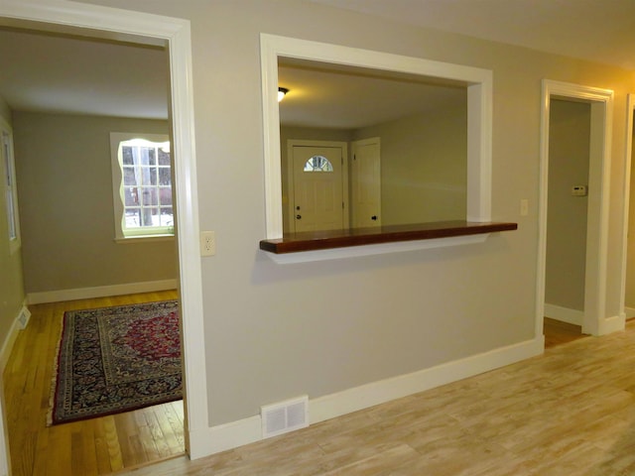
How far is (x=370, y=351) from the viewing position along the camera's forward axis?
2.69 m

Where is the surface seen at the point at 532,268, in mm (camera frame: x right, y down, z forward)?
(1612, 227, 3365)

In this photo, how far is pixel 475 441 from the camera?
232 cm

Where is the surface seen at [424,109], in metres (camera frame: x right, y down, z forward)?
(1.29, -1.56, 5.43)

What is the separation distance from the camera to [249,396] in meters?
2.33

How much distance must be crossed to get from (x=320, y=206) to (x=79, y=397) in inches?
180

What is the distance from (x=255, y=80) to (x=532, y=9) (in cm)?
159

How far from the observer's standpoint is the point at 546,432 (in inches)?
94.3

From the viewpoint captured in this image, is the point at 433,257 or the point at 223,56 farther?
the point at 433,257

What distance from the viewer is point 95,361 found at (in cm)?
359

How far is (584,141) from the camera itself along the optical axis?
4074 millimetres

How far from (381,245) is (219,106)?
117cm

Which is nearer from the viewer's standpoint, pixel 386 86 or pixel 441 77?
pixel 441 77

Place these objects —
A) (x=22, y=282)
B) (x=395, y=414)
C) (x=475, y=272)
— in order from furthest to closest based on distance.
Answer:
1. (x=22, y=282)
2. (x=475, y=272)
3. (x=395, y=414)

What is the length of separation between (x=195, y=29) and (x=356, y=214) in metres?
5.23

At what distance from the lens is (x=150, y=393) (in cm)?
301

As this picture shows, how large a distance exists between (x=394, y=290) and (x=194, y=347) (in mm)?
1229

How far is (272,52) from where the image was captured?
222 centimetres

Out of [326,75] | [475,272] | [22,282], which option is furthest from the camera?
[22,282]

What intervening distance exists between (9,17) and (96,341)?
3.05 m

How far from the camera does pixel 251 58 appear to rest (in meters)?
2.19

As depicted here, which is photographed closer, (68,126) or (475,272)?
(475,272)

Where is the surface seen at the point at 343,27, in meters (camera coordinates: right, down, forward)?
(0.14, -1.13, 2.41)
